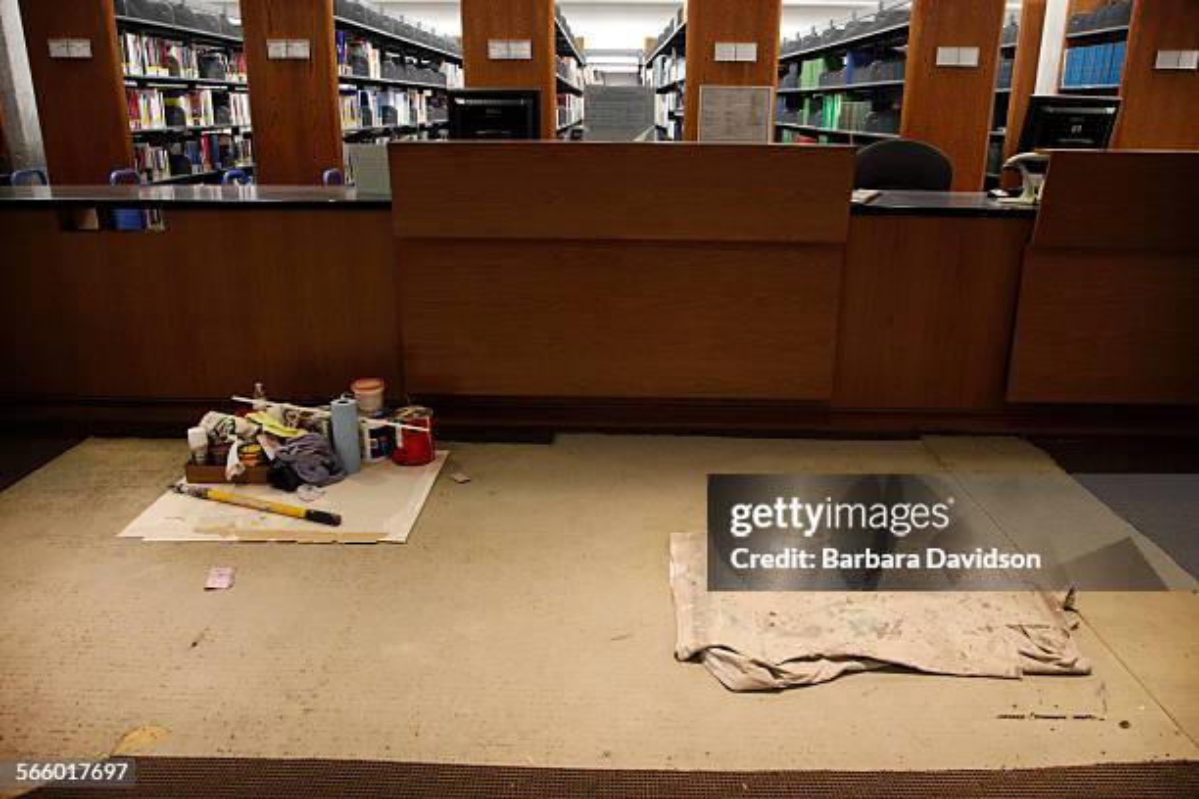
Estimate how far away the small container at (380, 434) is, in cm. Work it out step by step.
Edge pixels: (378, 413), (378, 461)
Physical size: about 16.2 cm
Size in the image = 461 - 413 = 48 px
Focal length: about 870 px
Depth = focal length * physical size / size in the image = 870 * 16.2 / 48 = 293.6 cm
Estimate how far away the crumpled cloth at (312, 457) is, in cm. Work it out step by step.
Edge pixels: (271, 466), (341, 466)
Physical size: about 22.3 cm
Size in the image = 341 - 271 = 70 px
Depth = focal length * physical size / size in the image = 870 * 22.3 / 70 = 277.2 cm
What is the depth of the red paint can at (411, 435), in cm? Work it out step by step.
Edge pixels: (413, 405), (413, 466)
Physical size: about 20.5 cm
Size in the image = 466 - 405 = 61 px
Depth = focal length * physical size / size in the image = 870 * 20.5 / 61 = 292.4 cm
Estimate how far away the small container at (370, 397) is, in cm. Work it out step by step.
Edge pixels: (368, 377), (368, 417)
Physical size: about 13.6 cm
Size in the image = 417 - 377 = 40 px
Depth = focal length * physical size / size in the image = 870 * 13.6 / 40 = 295.8 cm
